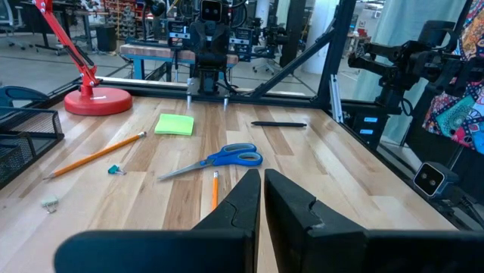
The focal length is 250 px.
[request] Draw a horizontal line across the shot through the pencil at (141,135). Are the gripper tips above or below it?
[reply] Below.
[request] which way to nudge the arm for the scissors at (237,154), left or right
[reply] Left.
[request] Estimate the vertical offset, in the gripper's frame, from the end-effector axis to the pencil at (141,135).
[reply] Down by 104 mm.
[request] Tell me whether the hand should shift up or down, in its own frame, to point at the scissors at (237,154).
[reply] Down.
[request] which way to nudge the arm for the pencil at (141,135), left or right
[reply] Left.
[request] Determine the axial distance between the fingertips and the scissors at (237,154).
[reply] Approximately 316 mm.
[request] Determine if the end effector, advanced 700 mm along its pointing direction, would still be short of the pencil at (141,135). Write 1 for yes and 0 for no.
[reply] 0
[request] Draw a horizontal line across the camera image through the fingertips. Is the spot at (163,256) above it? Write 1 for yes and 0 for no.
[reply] 0.
